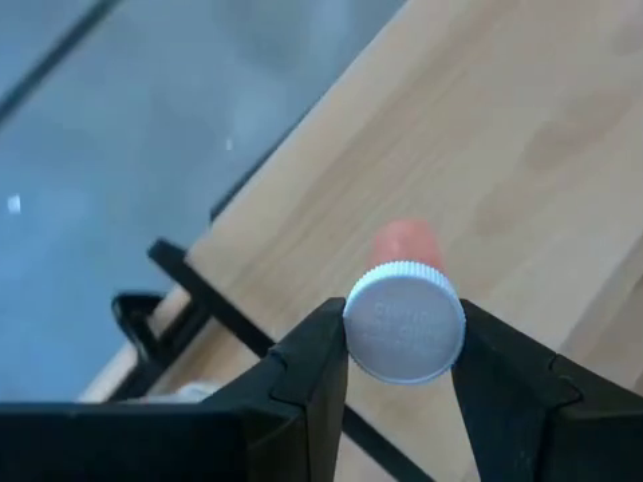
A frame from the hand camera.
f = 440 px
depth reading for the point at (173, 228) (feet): 4.6
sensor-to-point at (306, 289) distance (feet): 0.8
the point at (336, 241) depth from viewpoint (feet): 0.8
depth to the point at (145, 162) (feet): 4.8
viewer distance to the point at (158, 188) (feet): 4.7
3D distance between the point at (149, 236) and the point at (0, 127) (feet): 2.3
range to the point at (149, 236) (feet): 4.6
